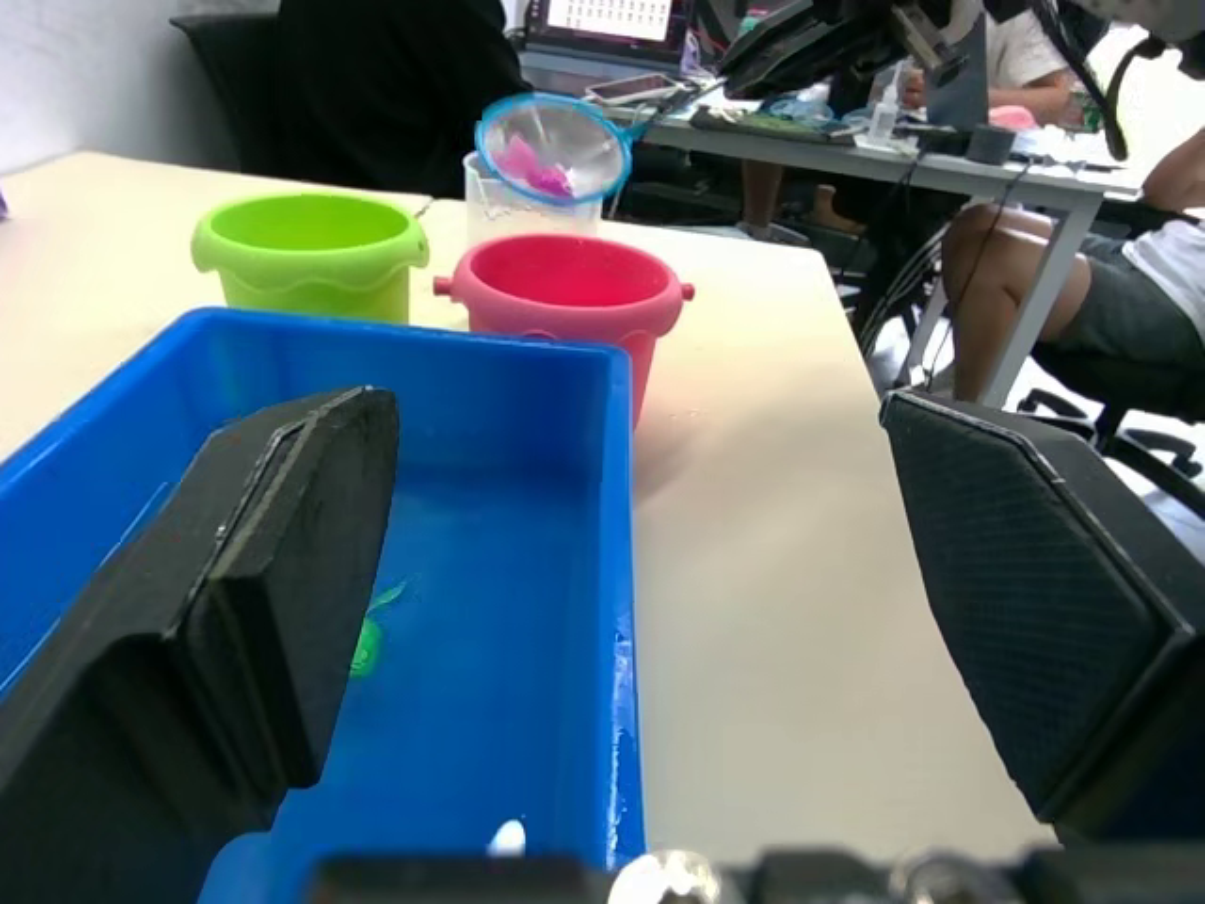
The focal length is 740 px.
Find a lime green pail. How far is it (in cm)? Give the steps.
Location: (315, 272)
Endpoints: (192, 241), (427, 265)
Apparent span = √((427 − 192)² + (265 − 241)²) = 236 px
Actual span ≈ 10.9 cm
Depth = focal length × actual span ÷ apparent span = 740 × 10.9 ÷ 236 = 34.2 cm
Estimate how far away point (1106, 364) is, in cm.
123.3
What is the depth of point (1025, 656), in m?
0.068
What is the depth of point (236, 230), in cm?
38.3
